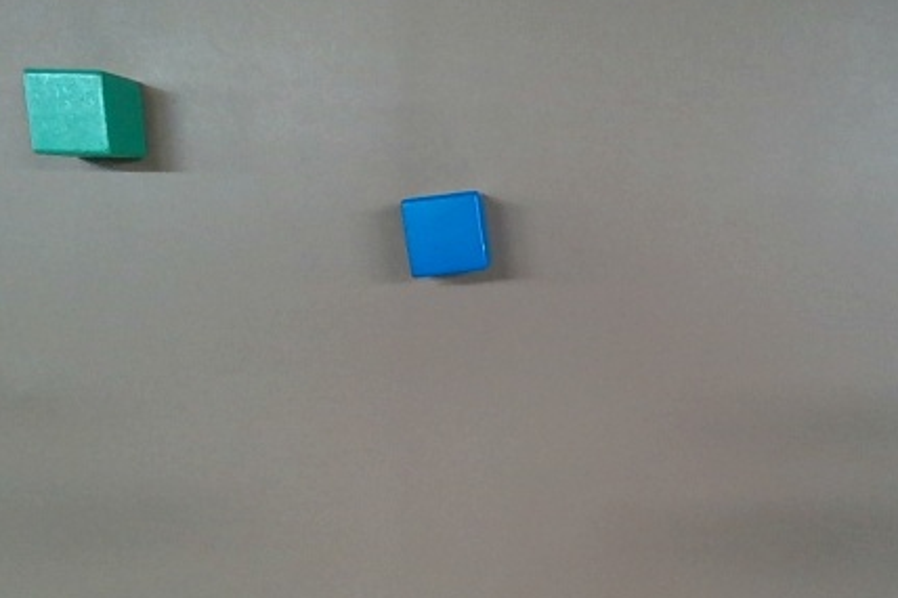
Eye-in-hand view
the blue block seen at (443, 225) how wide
5.2 centimetres
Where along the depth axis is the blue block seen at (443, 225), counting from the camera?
51.8 centimetres
